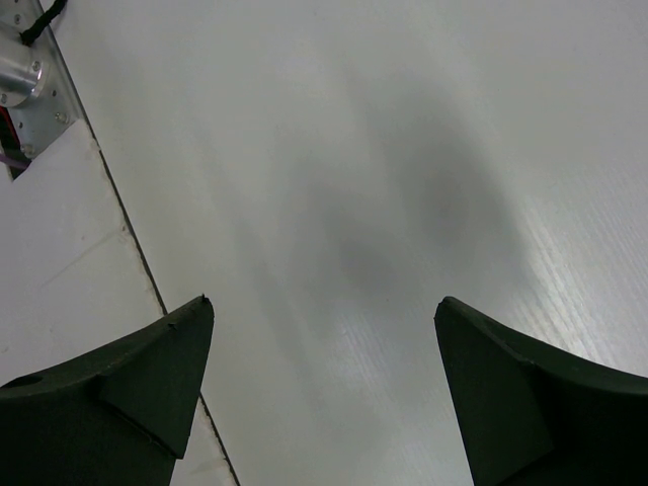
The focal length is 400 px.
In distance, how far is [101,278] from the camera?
1.310 ft

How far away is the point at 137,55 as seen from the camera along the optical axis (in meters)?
0.380

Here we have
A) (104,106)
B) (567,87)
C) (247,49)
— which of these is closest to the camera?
(567,87)

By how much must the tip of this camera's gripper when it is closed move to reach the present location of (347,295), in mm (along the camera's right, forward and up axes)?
(16, 163, -15)

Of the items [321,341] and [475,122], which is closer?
[475,122]

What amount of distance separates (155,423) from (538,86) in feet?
0.937

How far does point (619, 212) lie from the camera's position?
0.809 ft

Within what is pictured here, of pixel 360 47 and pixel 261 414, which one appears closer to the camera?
pixel 360 47

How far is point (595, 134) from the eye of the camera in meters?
0.250

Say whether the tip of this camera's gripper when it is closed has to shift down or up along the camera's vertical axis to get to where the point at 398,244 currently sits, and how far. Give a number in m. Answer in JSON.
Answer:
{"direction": "up", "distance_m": 0.024}

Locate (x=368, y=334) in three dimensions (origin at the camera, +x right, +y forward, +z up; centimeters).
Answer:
(2.8, 30.7, -6.7)

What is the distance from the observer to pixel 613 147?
247 mm

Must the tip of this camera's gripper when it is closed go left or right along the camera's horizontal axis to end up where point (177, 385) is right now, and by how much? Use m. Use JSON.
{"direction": "left", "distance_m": 0.041}

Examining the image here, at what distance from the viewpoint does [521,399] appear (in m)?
0.084

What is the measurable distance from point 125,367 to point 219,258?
0.900 ft

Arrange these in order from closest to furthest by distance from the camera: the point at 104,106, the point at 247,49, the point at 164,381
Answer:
1. the point at 164,381
2. the point at 247,49
3. the point at 104,106

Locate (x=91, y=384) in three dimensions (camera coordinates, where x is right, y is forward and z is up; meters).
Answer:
(-0.045, 0.074, -0.025)

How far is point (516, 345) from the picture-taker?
9.5 cm

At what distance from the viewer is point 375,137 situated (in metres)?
0.300

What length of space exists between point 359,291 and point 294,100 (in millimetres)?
162

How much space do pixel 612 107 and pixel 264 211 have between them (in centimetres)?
25.4

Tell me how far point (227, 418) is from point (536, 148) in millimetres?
330

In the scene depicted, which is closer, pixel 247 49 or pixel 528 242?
pixel 528 242

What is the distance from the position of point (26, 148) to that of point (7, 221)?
0.091m

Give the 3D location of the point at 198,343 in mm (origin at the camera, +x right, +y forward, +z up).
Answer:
(-44, 132, -32)

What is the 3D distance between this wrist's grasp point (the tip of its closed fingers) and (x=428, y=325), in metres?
0.163

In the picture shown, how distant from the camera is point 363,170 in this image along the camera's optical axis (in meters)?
0.304
